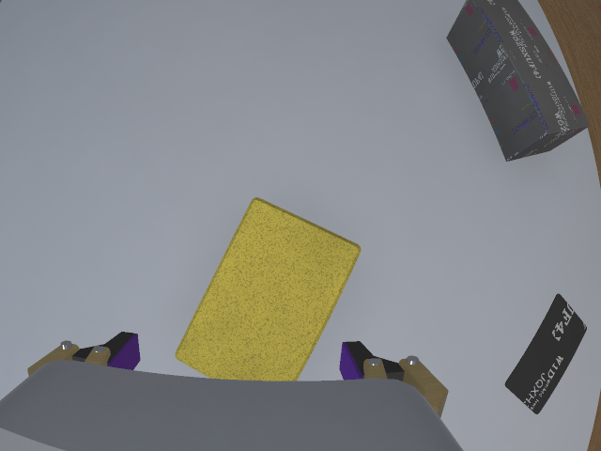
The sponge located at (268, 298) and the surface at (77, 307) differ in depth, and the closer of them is the sponge located at (268, 298).
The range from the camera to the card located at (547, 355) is 21.0 centimeters.
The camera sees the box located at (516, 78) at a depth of 19.3 centimeters.
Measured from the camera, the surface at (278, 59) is 24.8 centimeters away.
